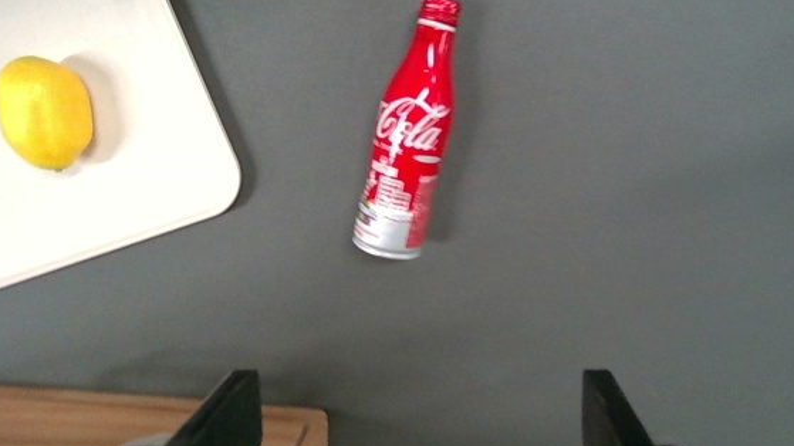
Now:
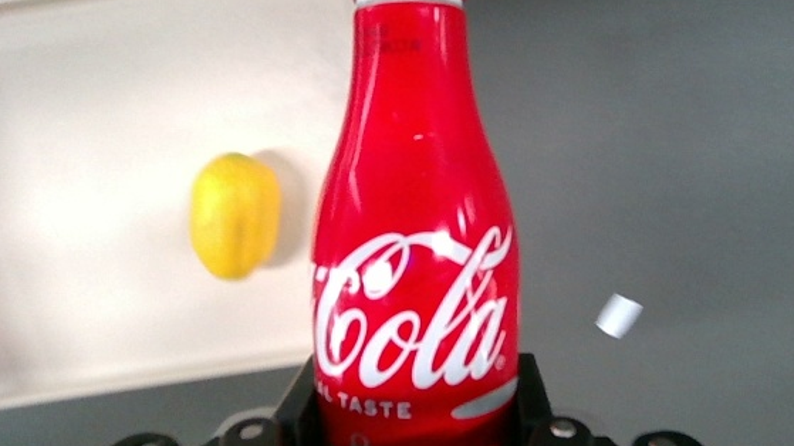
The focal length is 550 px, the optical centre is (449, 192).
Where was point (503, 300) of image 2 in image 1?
moved
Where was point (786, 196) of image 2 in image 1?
[536, 15]
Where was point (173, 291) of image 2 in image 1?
[23, 196]
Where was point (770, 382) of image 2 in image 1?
[568, 197]
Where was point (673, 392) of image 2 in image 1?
[479, 220]
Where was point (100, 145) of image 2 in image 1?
out of view
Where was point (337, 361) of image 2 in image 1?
moved
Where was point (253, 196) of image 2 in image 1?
[45, 87]
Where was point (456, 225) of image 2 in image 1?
moved
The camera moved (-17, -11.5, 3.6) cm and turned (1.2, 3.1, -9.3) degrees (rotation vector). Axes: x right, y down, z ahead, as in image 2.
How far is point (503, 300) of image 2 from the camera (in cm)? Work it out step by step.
In image 1: it moved, so can't triangulate
Estimated depth ≈ 12.2 cm
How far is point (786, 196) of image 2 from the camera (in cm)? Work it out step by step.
In image 1: (536, 15)
Lens distortion: small
Without the rotation = (536, 15) rotated by (-1.2, -3.1, 9.3) degrees = (531, 43)
Parallax in x = 531 − 786 = -255 px
Pixels from centre = 531 − 449 = 82 px
Depth = (focal length × move right − pixels from centre × move ahead) / parallax = (550 × (-17) − 82 × 3.6) / (-255) = (-9350 − 295.2) / (-255) = -9645.2 / (-255) = 37.8 cm
